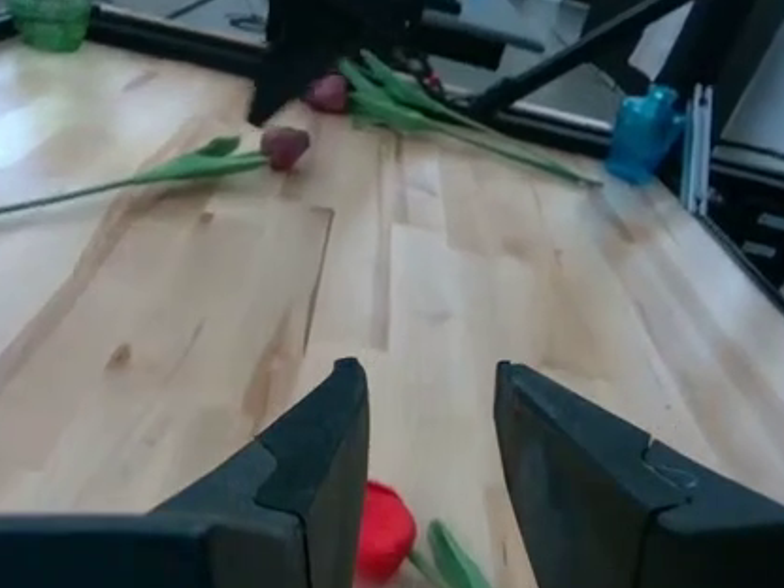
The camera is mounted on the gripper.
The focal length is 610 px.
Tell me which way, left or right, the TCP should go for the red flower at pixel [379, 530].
Left
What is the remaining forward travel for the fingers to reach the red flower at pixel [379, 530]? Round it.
7 centimeters
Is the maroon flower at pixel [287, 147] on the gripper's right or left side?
Left
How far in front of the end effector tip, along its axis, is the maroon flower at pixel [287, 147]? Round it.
40 centimeters
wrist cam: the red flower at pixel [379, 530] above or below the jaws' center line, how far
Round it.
Down: 10 centimeters
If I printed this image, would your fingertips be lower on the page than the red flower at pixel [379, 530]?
No
